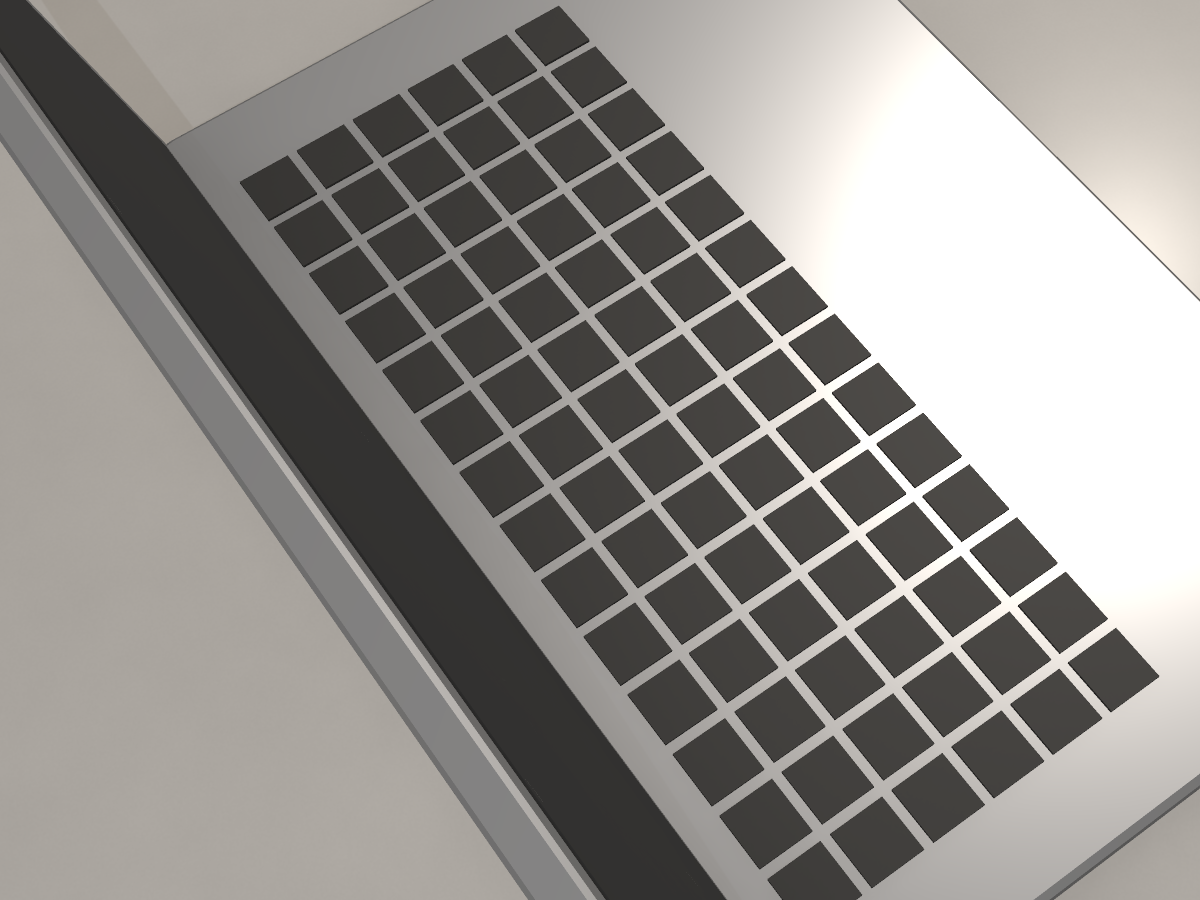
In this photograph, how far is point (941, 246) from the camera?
21.52 inches

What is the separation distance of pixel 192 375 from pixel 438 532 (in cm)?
14.9

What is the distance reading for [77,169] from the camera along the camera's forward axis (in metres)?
0.336

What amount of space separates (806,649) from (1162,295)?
14.7 centimetres

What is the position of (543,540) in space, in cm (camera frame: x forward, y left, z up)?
(50.4, 1.5, -2.3)

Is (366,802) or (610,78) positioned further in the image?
(610,78)

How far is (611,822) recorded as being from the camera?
0.355m

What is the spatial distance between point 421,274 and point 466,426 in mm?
51

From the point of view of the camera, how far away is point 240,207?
0.554 m

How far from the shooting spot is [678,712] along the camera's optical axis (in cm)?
48.2

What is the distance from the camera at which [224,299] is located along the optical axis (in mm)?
397

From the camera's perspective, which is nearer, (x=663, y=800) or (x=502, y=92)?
(x=663, y=800)

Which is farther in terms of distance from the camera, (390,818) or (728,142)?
(728,142)

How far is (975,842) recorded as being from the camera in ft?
1.535

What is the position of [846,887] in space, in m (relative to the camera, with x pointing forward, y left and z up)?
(0.462, -0.058, -0.104)

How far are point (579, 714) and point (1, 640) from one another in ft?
0.526

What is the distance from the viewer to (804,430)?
519mm

